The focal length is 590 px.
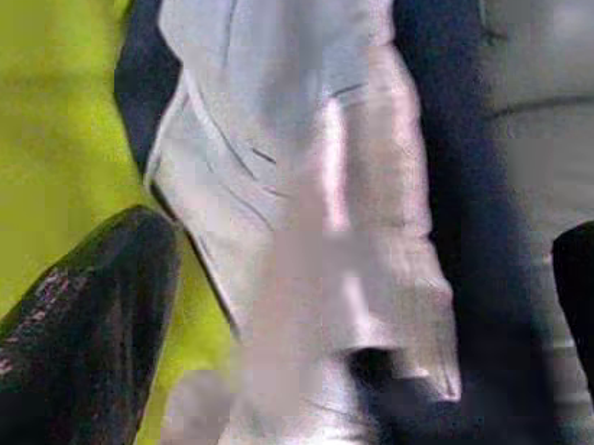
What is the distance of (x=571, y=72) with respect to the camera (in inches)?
18.44

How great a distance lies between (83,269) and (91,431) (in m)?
0.020

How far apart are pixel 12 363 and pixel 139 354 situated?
23 millimetres

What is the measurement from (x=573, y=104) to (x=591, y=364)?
0.447 m

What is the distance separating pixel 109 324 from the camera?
74mm

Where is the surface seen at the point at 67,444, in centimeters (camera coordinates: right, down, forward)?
(-2.5, 2.4, 6.5)

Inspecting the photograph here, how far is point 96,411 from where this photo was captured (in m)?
0.071

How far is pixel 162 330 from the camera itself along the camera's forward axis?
3.97 inches

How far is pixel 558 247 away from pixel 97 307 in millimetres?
75

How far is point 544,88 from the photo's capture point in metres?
0.477

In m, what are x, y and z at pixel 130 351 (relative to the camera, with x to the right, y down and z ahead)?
(-0.023, 0.018, 0.081)

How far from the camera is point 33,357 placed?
6.4 centimetres

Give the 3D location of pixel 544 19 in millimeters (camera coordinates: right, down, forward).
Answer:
(197, -162, 450)

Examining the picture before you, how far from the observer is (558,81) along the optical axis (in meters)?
0.473

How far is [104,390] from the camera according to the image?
73 millimetres

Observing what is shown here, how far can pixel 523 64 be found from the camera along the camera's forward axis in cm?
47.1
